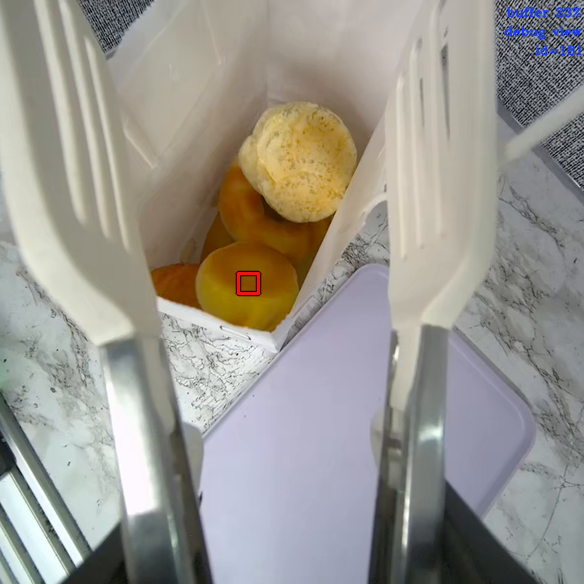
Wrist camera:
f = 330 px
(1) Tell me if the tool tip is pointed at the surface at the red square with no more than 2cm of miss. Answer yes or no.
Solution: No
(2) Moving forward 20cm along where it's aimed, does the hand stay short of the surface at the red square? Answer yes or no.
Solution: No
